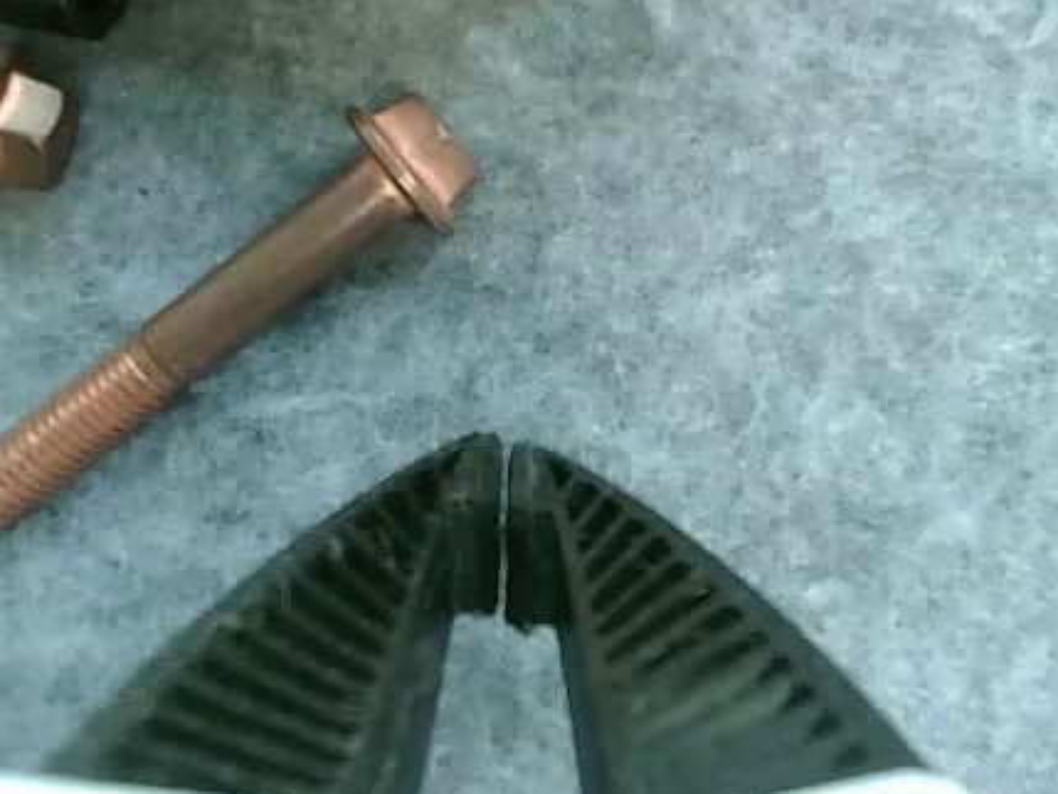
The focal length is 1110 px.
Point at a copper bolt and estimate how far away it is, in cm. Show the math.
Position in the image: (413, 168)
Opposite edges: (32, 512), (444, 129)
Apparent size = sqrt((444 - 32)^2 + (512 - 129)^2) = 563 px
Actual size ≈ 7.0 cm
Depth = focal length * actual size / apparent size = 1110 * 7.0 / 563 = 13.8 cm
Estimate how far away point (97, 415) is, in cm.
13.7
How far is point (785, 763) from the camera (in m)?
0.079
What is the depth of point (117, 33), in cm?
15.6
